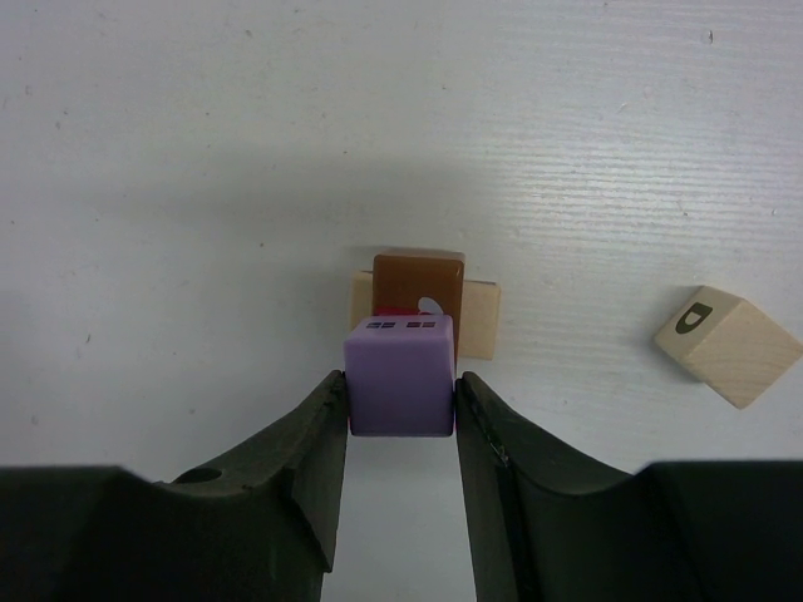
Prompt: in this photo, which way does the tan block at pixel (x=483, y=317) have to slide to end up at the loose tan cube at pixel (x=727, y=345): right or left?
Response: right

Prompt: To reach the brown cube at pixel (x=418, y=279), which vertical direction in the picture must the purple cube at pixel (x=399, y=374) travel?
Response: up

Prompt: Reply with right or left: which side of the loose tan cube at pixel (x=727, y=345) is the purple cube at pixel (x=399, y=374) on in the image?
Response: left

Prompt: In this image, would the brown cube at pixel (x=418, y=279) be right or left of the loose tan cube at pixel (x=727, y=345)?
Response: left

